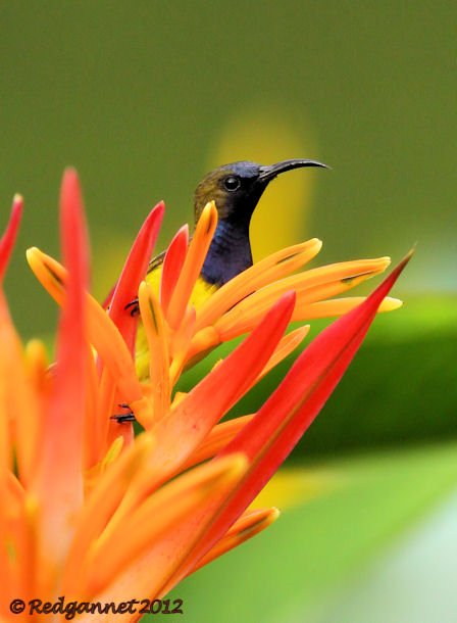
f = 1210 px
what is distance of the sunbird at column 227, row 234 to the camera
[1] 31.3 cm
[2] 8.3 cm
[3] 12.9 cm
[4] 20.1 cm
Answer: [1]
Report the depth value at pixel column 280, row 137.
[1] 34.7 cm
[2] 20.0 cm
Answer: [1]
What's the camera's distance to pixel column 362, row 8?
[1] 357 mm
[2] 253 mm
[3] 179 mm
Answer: [1]
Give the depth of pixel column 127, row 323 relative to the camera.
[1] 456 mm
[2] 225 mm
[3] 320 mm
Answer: [2]
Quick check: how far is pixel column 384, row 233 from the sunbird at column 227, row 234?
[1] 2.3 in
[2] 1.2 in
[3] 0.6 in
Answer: [1]
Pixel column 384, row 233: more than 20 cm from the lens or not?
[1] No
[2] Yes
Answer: [2]
